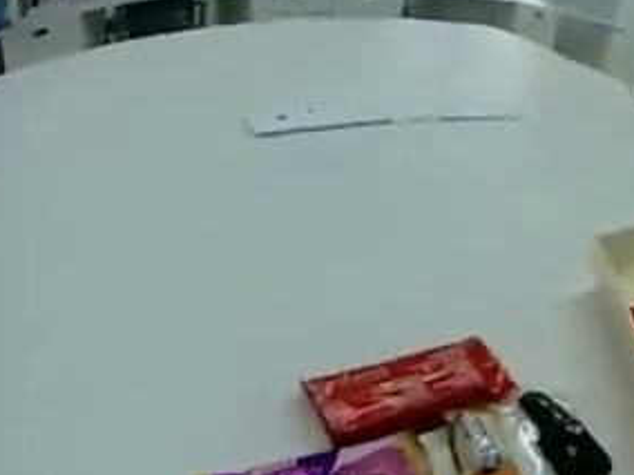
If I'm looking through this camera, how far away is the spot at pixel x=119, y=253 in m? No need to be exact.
0.26m.
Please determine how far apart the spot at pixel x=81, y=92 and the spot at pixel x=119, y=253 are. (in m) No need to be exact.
0.41m.
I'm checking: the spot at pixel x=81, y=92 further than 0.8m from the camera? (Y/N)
N.
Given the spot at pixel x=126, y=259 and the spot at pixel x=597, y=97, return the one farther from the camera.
The spot at pixel x=597, y=97.
